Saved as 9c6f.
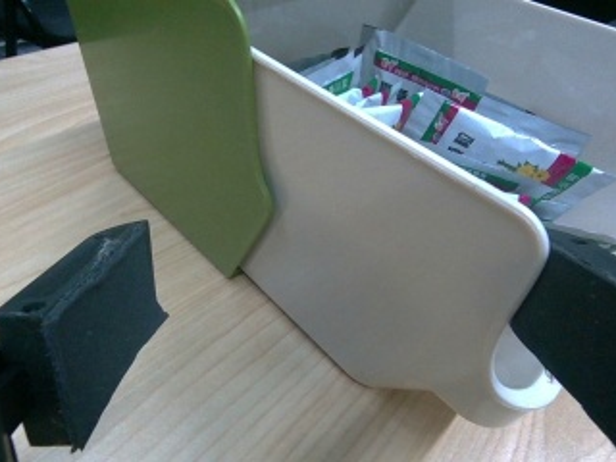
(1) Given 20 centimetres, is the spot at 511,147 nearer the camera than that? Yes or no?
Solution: Yes
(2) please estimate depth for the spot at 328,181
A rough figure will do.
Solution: 10 centimetres
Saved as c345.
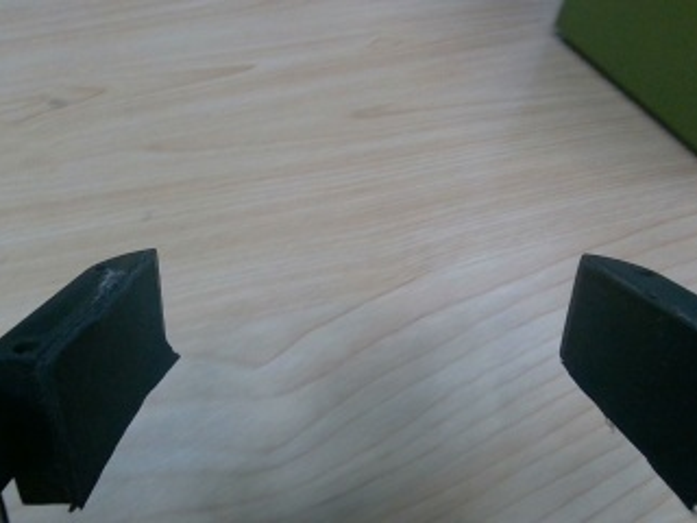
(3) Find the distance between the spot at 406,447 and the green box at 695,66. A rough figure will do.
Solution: 20 centimetres
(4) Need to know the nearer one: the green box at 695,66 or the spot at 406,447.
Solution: The spot at 406,447
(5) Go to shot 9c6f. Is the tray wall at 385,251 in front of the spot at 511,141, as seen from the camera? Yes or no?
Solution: Yes
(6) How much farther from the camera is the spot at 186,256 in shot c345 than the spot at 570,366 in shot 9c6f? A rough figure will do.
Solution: 9 centimetres
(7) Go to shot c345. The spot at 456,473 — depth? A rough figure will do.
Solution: 12 centimetres
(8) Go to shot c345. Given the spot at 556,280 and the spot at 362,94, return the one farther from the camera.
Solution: The spot at 362,94
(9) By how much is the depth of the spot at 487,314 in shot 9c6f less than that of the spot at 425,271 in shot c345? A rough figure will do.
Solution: 8 centimetres
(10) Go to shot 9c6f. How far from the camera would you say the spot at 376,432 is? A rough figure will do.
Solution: 16 centimetres
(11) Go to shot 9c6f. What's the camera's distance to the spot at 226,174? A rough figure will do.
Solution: 15 centimetres
